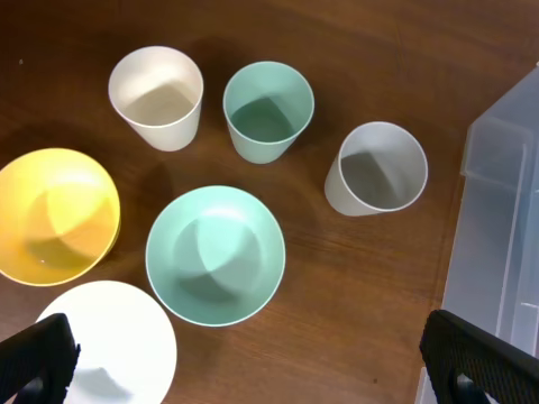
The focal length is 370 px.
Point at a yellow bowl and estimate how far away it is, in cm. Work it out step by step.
Position in the image: (47, 213)
Opposite edges: (18, 158), (77, 276)
Span in pixels = sqrt((77 - 18)^2 + (276 - 158)^2) = 132 px
Actual span: about 12.0 cm
Distance = focal length * actual span / span in pixels = 370 * 12.0 / 132 = 33.6 cm
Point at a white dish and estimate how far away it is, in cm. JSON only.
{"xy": [122, 331], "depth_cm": 33.2}
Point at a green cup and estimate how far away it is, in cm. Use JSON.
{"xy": [267, 93], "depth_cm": 35.8}
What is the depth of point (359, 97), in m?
0.41
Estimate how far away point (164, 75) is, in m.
0.34
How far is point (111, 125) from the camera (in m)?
0.39
